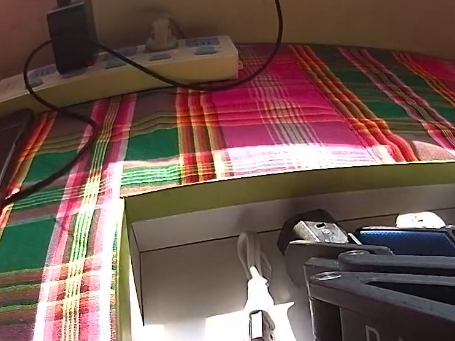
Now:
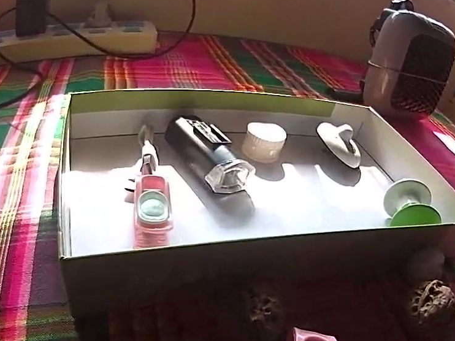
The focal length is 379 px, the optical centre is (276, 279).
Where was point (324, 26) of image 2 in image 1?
[430, 25]
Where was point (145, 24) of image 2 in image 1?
[220, 41]
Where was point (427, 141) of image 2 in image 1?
out of view
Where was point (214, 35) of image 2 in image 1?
[306, 43]
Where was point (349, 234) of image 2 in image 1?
out of view
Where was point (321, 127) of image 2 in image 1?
out of view
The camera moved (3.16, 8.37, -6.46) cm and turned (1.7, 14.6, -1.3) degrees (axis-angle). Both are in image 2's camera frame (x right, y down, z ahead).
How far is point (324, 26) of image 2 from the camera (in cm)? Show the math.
Match in image 1: (430, 25)
Lens distortion: too large to triangulate
Depth ≈ 51.6 cm
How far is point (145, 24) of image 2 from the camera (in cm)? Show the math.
Match in image 1: (220, 41)
Lens distortion: too large to triangulate
Depth ≈ 36.6 cm
